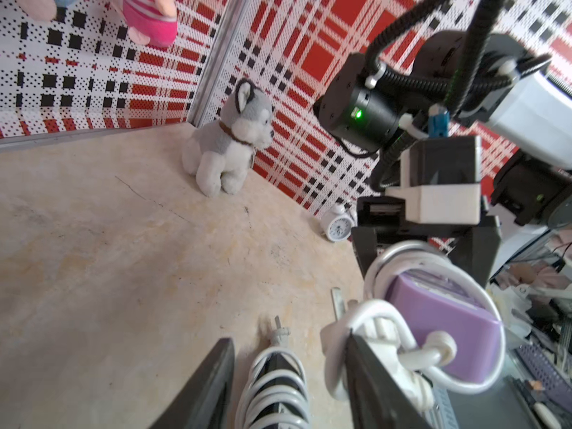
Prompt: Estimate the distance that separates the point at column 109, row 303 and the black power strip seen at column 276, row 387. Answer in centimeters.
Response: 21.0 cm

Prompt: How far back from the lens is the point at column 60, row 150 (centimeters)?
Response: 40.1 cm

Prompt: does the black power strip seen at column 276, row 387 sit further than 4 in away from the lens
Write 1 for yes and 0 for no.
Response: 1

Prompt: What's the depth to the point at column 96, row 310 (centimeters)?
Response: 27.0 cm

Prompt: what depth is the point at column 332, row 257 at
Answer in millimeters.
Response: 626 mm

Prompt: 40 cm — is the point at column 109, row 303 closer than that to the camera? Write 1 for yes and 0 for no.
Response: 1

